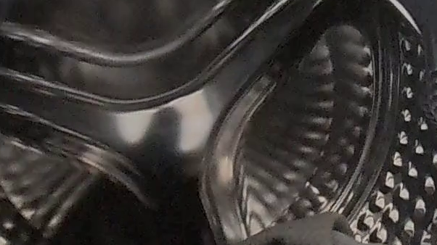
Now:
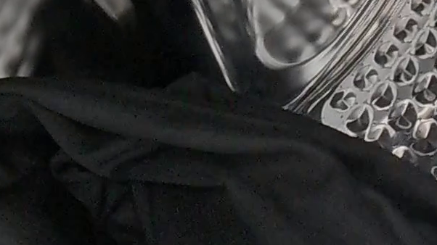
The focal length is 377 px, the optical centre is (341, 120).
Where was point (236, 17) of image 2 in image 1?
[235, 229]
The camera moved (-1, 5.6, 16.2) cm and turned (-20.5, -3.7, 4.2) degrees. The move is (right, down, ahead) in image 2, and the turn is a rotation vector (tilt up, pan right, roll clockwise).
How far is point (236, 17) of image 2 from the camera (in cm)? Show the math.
Match in image 1: (235, 229)
Lens distortion: too large to triangulate
Depth by eye ≈ 26.7 cm
